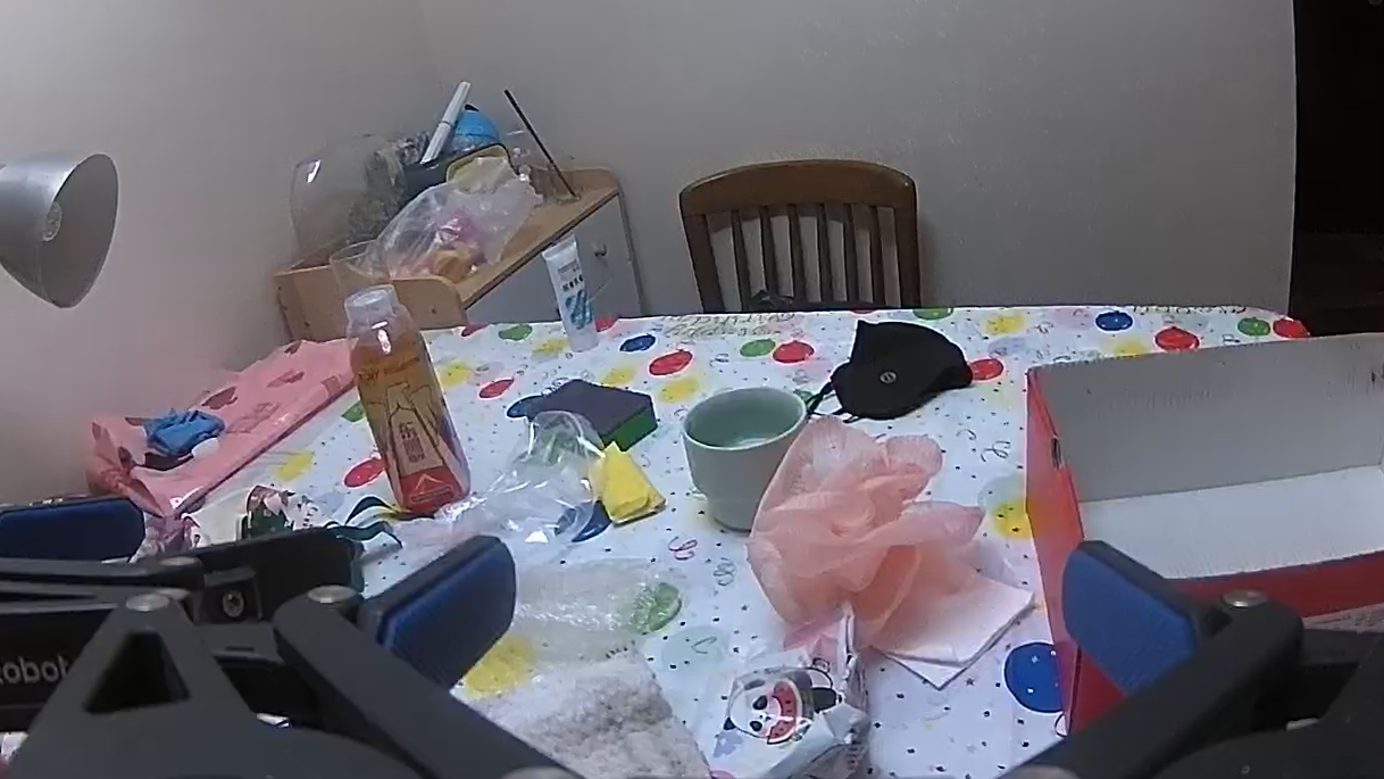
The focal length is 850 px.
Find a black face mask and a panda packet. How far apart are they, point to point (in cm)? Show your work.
Black face mask: pixel (897, 366), depth ≈ 73.2 cm
Panda packet: pixel (776, 689), depth ≈ 40.0 cm
Offset in the image plane ≈ 18.3 cm
Depth offset = 73.2 - 40.0 = 33.2 cm
Straight-line distance = √(offset in the image plane² + depth offset²) = √(18.3² + 33.2²) = 37.9 cm
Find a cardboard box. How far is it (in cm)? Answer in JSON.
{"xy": [1325, 474], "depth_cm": 51.5}
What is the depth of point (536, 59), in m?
1.513
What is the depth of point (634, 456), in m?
0.694
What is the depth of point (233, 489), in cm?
72.4
